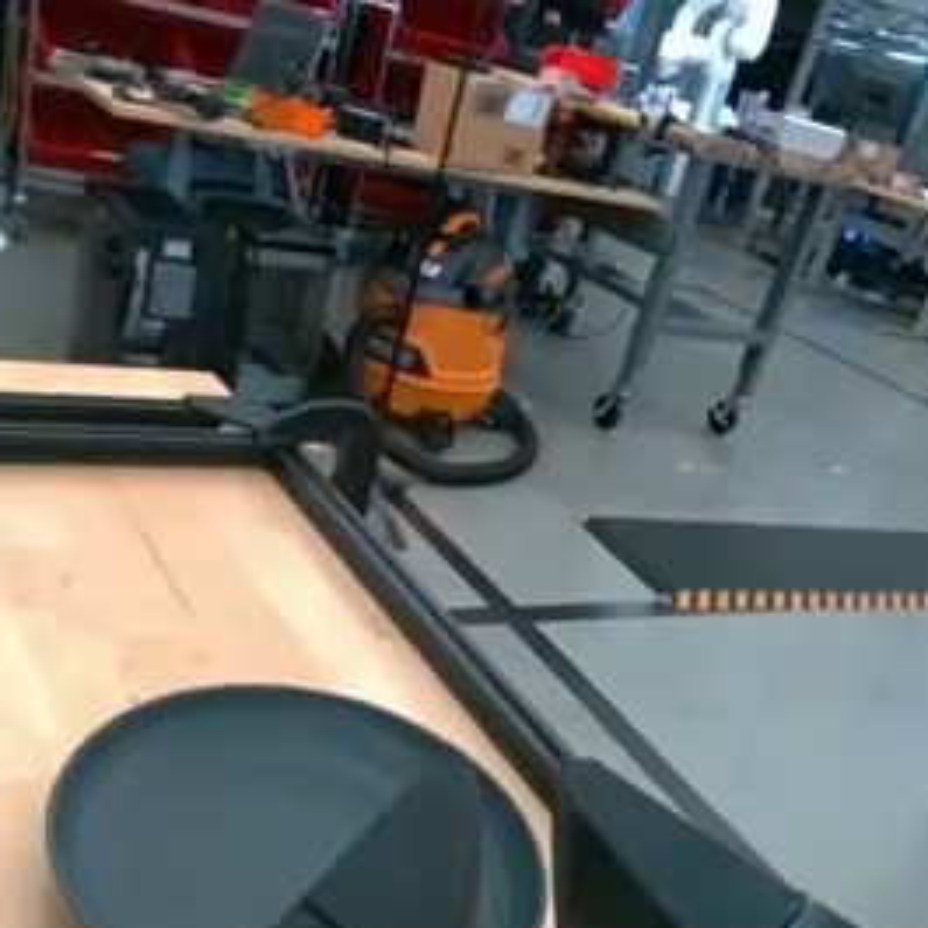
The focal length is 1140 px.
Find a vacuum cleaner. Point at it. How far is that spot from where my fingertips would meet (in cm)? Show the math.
Where the fingertips would meet: pixel (506, 800), depth ≈ 10.9 cm
Vacuum cleaner: pixel (428, 341), depth ≈ 313.1 cm
Ahead = object depth - fingertip depth = 313.1 - 10.9 = 302.2 cm
Right of the fingertips ≈ 8.1 cm
Down from the fingertips ≈ -75.2 cm
Distance = sqrt(ahead^2 + right^2 + down^2) = sqrt(302.2^2 + 8.1^2 + (-75.2)^2) = 311.5 cm
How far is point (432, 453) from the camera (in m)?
3.18
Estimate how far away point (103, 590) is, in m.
0.60
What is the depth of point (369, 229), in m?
3.30
